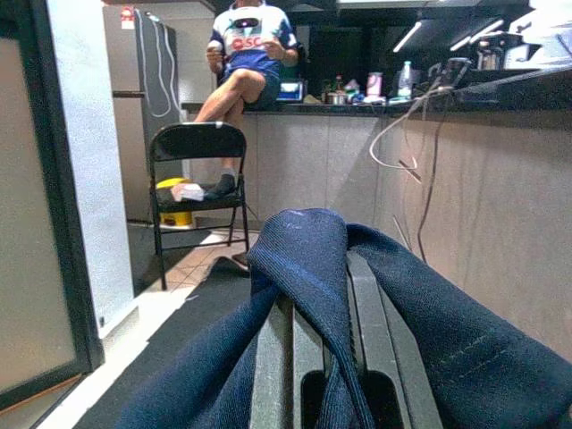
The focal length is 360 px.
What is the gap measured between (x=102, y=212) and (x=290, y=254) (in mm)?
1173

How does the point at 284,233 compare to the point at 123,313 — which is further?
the point at 123,313

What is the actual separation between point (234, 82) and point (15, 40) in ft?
3.328

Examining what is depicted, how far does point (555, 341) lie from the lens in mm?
410

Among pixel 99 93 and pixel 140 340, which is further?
pixel 140 340

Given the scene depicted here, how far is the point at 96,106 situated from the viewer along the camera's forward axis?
106.5cm

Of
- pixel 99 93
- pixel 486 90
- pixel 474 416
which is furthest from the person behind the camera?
pixel 99 93

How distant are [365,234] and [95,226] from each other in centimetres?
113.8

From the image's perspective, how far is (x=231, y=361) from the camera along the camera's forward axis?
0.298 feet

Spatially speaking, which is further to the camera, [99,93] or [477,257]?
[99,93]

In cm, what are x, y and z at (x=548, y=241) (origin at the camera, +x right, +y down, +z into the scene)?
(31.5, 3.9, 43.3)

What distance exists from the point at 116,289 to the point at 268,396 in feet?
4.238

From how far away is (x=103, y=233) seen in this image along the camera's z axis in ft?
3.687

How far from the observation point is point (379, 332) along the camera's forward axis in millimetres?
74

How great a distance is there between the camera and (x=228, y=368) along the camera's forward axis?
9.1 cm

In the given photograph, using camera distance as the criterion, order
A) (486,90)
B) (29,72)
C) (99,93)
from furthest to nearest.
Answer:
(99,93)
(29,72)
(486,90)

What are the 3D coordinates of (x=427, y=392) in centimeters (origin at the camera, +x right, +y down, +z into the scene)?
(2.6, 3.3, 6.5)

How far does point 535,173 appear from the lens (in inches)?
18.45

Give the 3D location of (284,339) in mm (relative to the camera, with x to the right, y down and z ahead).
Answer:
(0, 26, 73)

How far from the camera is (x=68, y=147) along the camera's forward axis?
967 millimetres

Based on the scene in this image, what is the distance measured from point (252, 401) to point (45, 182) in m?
1.079

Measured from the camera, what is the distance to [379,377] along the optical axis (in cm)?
6.7

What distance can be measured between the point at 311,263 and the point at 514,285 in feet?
1.767
